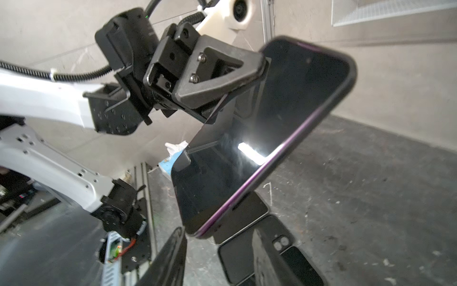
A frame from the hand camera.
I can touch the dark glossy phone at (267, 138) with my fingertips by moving 2.8 cm right, 4.7 cm up and 2.6 cm forward.
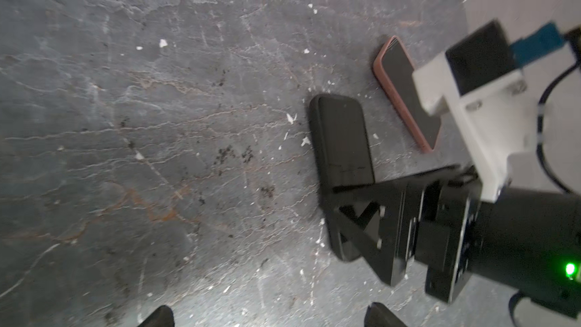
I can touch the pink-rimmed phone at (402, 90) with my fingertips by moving 17.5 cm right, 6.6 cm up and 26.3 cm forward.
